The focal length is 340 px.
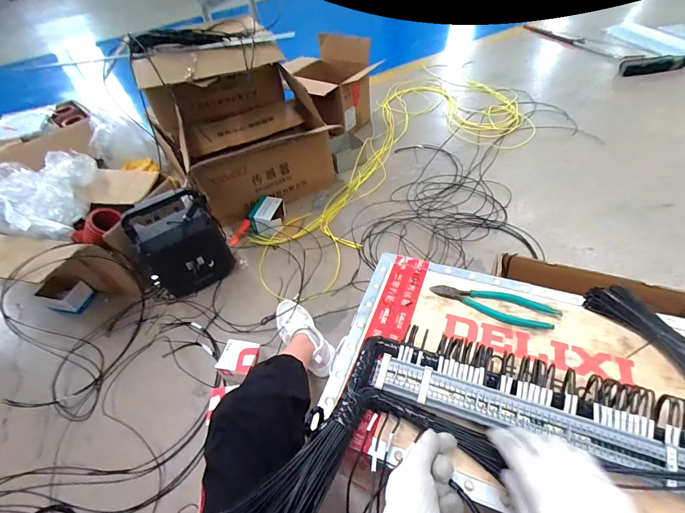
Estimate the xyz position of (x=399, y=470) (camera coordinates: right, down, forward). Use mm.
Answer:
(59, 225, 357)

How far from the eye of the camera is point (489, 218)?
4.120 ft

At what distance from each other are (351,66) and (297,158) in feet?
2.48

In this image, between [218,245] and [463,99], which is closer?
[218,245]

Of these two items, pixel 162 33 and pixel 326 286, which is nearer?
pixel 326 286

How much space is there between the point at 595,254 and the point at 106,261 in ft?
4.94

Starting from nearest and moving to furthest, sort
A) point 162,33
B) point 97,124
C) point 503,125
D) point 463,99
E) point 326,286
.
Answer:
1. point 326,286
2. point 162,33
3. point 97,124
4. point 503,125
5. point 463,99

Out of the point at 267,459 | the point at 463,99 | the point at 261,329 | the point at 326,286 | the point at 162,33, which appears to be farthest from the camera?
the point at 463,99

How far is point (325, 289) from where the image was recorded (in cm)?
110.1

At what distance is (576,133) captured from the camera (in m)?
1.64

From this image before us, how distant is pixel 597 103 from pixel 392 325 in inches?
86.59

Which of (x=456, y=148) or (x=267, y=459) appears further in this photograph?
(x=456, y=148)

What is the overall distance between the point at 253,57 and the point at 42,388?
50.72 inches

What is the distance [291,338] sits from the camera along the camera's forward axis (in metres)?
0.86

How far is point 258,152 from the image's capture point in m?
1.21

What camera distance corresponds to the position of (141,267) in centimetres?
103.1

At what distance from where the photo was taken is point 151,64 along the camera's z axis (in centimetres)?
118.0

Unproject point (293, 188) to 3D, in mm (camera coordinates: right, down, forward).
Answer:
(-202, -279, 1404)

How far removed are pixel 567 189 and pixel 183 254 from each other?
1.41 meters

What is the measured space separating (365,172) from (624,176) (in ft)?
3.38

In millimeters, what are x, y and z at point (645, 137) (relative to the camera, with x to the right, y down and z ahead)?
(1396, -549, 1570)

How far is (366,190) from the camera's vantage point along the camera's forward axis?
4.625 feet

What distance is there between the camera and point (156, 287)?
1107 mm
